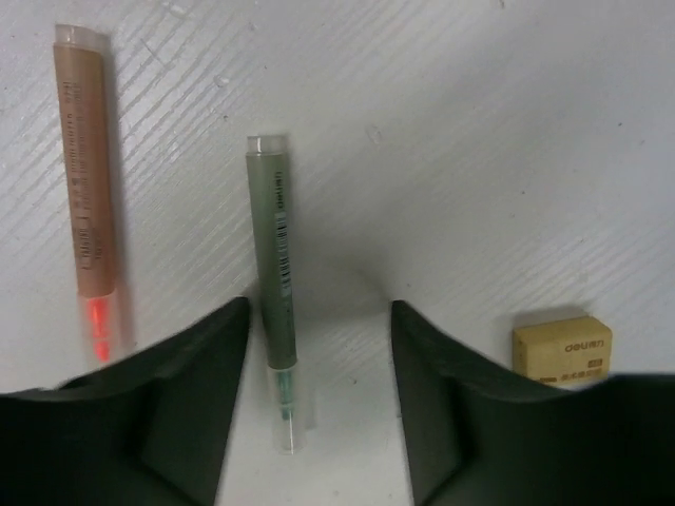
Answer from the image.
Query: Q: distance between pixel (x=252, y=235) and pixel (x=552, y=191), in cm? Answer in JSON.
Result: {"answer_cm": 10}
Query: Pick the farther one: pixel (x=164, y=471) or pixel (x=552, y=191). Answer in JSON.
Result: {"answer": "pixel (x=552, y=191)"}
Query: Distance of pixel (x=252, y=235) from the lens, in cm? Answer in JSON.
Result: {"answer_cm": 14}
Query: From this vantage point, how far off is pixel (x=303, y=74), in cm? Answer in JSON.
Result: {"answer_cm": 12}
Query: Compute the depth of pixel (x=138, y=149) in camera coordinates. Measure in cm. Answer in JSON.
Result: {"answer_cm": 13}
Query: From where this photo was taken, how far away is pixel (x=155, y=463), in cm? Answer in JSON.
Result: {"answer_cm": 7}
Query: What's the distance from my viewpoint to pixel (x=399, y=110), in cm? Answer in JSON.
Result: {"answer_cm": 13}
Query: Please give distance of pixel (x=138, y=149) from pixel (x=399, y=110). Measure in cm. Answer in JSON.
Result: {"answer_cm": 8}
